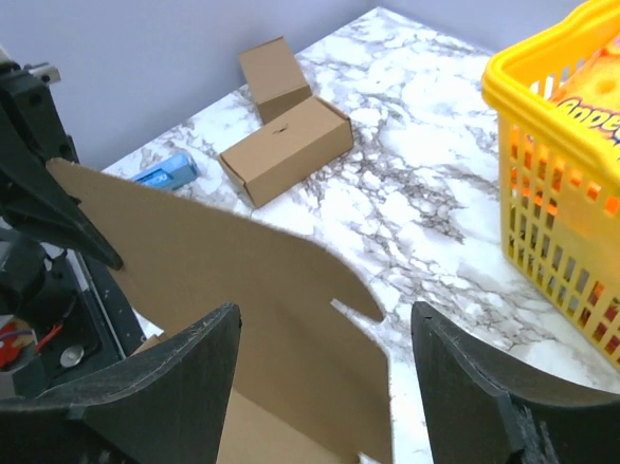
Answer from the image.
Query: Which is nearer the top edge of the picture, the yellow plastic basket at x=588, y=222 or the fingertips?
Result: The yellow plastic basket at x=588, y=222
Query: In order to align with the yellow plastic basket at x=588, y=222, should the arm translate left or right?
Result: Right
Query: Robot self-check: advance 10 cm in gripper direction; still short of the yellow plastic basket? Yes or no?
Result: Yes
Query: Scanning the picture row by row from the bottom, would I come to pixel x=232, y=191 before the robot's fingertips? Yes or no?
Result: No
